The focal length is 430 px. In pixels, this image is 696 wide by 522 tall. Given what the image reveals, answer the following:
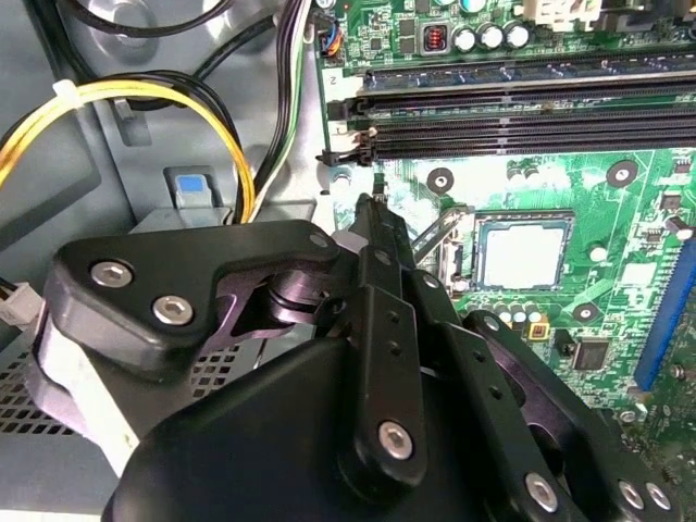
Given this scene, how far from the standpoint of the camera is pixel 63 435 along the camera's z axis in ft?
0.35

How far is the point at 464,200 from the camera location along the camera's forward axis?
19.3 centimetres

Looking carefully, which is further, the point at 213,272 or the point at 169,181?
the point at 169,181

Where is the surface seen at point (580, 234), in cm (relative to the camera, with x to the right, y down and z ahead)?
(10.7, -1.1, 19.6)

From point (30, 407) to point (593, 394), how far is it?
0.879 ft

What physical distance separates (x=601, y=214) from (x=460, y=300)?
75 millimetres

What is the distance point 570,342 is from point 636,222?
68mm

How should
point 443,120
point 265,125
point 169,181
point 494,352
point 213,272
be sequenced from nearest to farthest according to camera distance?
1. point 213,272
2. point 494,352
3. point 443,120
4. point 265,125
5. point 169,181

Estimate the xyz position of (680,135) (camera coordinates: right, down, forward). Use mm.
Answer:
(128, -47, 163)

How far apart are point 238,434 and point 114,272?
36 millimetres

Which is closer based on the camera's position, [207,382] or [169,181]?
[207,382]

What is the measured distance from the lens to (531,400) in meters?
0.10

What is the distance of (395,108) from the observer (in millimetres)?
170

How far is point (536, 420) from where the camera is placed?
10.2 cm

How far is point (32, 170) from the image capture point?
6.43 inches

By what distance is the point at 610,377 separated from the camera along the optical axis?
24.1 cm

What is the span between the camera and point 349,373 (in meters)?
0.08

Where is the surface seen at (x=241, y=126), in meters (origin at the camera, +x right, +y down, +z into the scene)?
(-0.048, -0.060, 0.196)

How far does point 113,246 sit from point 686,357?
0.24 metres

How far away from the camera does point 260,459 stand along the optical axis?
60 millimetres

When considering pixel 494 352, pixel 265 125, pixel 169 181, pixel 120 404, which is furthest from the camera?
pixel 169 181

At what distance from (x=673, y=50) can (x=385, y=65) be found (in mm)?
100

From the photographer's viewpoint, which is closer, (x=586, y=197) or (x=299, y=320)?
(x=299, y=320)
